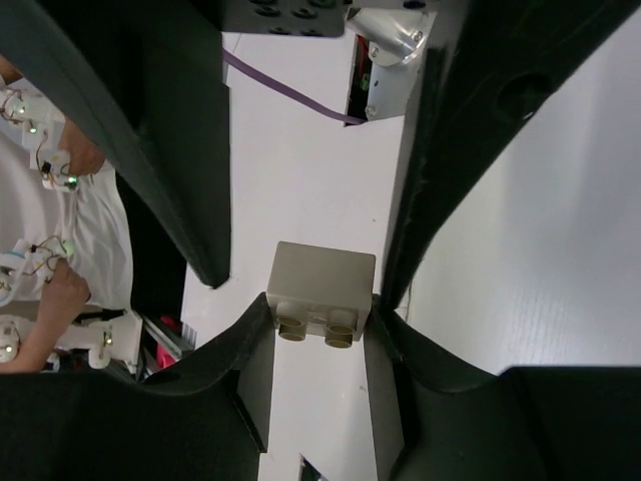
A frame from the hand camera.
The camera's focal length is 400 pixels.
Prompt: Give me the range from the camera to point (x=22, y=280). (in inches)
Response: Maybe 36 inches.

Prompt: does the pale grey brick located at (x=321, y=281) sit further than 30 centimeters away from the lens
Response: nope

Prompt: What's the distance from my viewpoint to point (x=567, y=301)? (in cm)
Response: That's 27 centimeters.

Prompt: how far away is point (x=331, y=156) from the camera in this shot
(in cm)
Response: Maybe 48 centimeters.

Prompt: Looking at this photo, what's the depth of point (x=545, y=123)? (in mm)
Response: I'd estimate 292 millimeters.

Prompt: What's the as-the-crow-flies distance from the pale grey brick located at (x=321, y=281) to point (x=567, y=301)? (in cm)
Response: Close to 23 centimeters.

